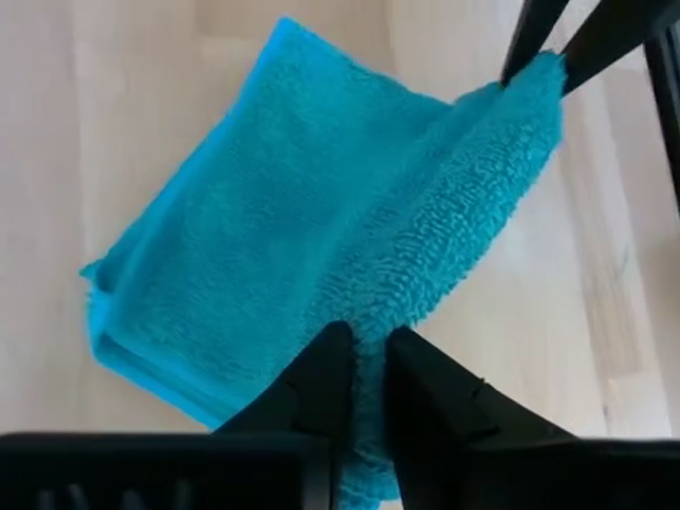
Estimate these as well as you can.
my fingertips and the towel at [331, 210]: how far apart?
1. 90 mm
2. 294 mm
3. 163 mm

1

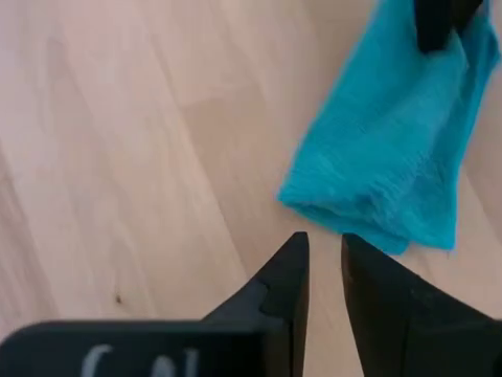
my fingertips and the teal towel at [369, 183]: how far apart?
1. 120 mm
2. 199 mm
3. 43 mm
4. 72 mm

4

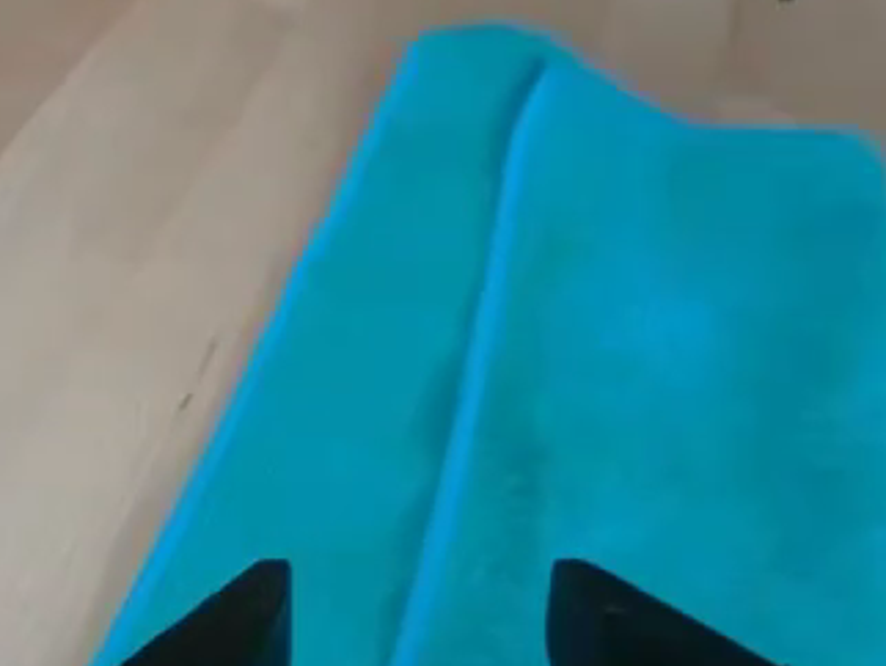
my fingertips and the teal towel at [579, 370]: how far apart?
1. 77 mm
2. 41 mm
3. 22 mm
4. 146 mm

4

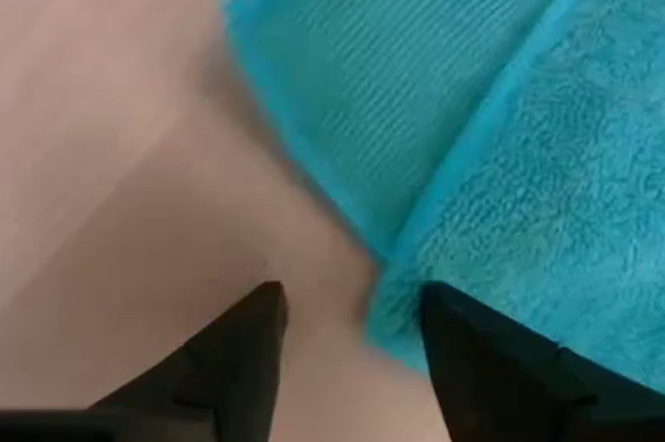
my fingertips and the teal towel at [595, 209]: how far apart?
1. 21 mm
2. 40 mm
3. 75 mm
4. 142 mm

3

